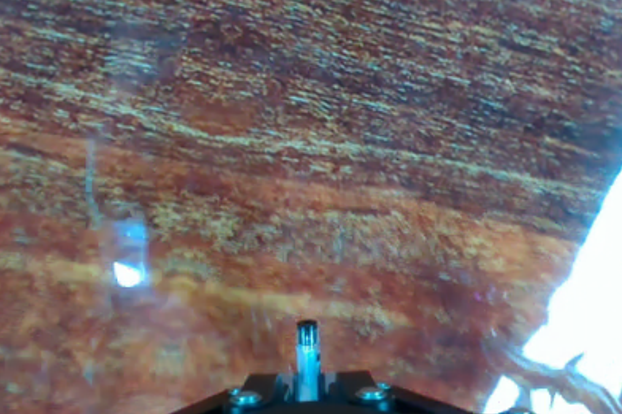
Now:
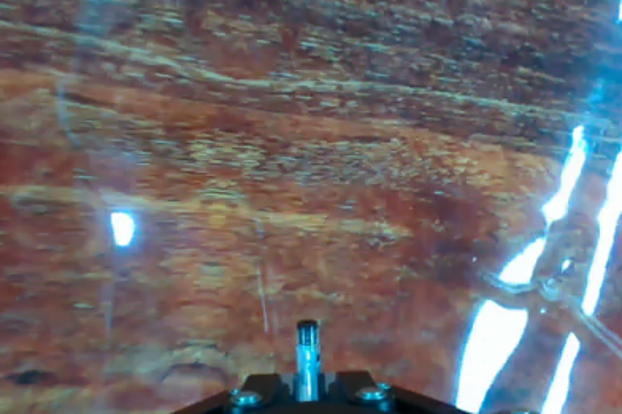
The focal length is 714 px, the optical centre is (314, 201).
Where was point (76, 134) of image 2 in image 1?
[18, 189]
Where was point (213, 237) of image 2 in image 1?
[174, 316]
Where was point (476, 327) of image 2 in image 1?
out of view
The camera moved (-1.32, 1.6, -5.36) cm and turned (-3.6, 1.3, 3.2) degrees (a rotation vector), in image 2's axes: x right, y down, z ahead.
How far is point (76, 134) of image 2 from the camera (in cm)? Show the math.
Same point in image 1: (18, 189)
Lens distortion: small
Corrected for the turn = (18, 189) rotated by (3.6, -1.3, -3.2) degrees = (-3, 161)
Disparity in x = -3 - 76 = -79 px
Pixels from centre = -3 - 314 = -317 px
Depth = (focal length * move right - pixels from centre * move ahead) / disparity = (714 * (-1.32) - (-317) * (-5.36)) / (-79) = (-942.48 - 1699.12) / (-79) = -2641.6 / (-79) = 33.4 cm
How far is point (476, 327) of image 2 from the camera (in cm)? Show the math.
Same point in image 1: out of view, so can't triangulate
Depth ≈ 41.9 cm
